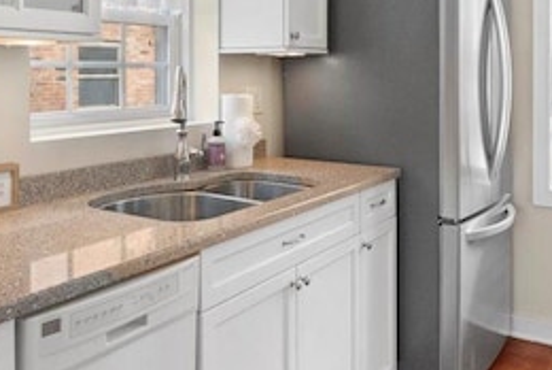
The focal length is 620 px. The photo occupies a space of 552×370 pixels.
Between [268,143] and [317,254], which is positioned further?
[268,143]

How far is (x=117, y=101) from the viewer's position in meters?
2.43

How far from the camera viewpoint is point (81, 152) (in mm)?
2084

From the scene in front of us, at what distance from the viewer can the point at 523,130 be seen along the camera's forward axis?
10.3 feet

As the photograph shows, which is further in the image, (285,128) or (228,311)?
(285,128)

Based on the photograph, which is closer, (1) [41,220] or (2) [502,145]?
(1) [41,220]

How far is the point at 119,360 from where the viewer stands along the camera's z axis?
1417 millimetres

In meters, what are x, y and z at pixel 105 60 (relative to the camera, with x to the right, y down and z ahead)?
(-0.66, -0.48, 2.34)

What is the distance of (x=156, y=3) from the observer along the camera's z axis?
2.44 m

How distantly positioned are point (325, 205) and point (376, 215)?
426 millimetres

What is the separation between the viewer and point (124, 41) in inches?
94.8

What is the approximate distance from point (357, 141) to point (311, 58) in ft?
1.47

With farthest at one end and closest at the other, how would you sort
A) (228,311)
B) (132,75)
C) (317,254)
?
(132,75) → (317,254) → (228,311)

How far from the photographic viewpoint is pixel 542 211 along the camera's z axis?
3.18 m

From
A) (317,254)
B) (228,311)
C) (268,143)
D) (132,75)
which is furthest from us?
(268,143)

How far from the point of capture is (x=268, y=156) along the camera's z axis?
9.66ft

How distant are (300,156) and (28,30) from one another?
64.0 inches

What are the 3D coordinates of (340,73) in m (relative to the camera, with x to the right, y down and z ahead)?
(0.29, -0.51, 2.74)

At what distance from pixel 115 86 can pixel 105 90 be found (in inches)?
2.3

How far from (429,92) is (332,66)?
48 cm

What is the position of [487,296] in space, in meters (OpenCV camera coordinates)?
(0.94, 0.48, 2.90)

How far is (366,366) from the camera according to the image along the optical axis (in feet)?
8.10

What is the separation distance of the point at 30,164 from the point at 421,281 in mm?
1592
